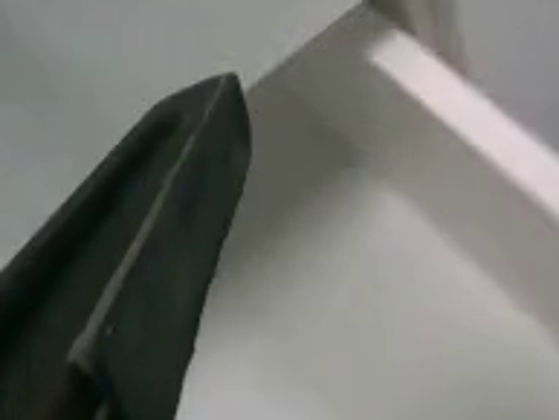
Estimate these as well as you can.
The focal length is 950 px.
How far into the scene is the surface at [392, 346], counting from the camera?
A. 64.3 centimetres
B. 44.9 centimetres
B
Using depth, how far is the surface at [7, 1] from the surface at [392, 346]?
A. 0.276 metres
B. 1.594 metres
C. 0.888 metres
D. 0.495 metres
A
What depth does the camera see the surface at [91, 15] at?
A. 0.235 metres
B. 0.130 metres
A
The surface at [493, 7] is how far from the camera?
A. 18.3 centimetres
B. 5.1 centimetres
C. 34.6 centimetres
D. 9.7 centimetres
C
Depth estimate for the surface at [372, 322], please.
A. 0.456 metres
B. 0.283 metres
A
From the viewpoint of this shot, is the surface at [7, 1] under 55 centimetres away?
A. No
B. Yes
B
